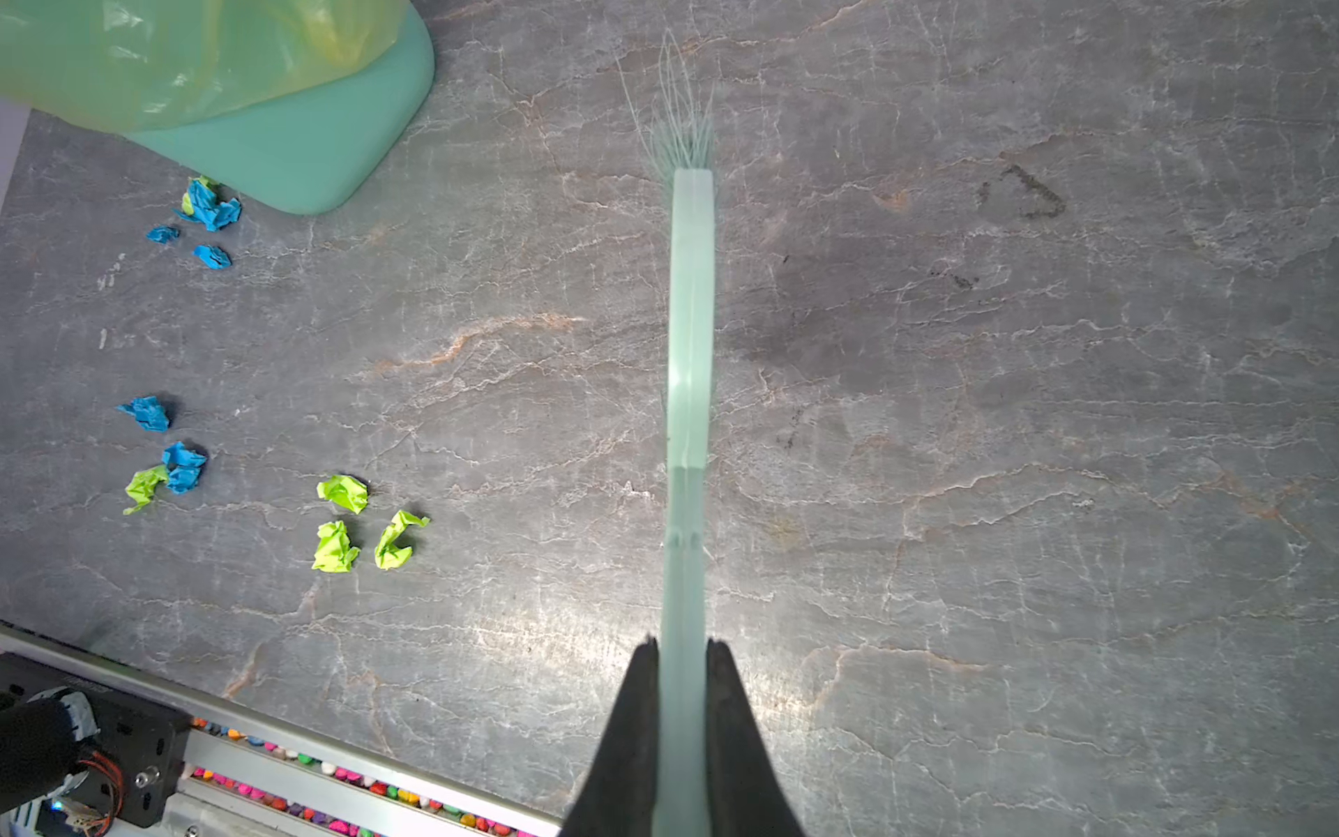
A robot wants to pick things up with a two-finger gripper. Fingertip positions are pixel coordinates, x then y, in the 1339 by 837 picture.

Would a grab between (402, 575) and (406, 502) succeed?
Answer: Yes

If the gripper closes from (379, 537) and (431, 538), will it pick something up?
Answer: Yes

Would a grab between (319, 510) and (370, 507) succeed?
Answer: No

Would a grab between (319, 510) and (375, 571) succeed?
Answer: Yes

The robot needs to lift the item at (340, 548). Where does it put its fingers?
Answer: [[332, 508], [349, 589]]

